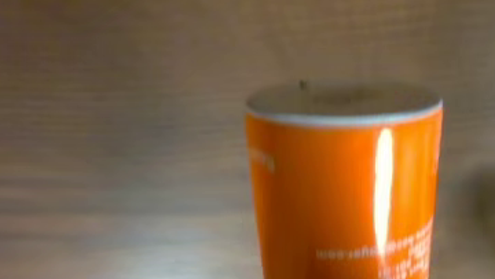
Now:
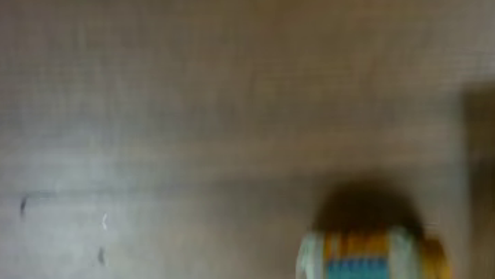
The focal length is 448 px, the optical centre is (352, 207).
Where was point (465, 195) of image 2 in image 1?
out of view
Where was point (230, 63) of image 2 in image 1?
out of view
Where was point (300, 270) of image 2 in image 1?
out of view
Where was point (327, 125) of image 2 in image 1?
out of view
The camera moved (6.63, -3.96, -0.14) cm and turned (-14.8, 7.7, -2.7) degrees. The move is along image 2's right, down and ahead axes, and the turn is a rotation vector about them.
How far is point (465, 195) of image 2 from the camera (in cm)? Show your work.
Same point in image 1: out of view, so can't triangulate
Estimated depth ≈ 16.4 cm
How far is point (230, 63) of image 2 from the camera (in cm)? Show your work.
Same point in image 1: out of view, so can't triangulate
Estimated depth ≈ 12.6 cm
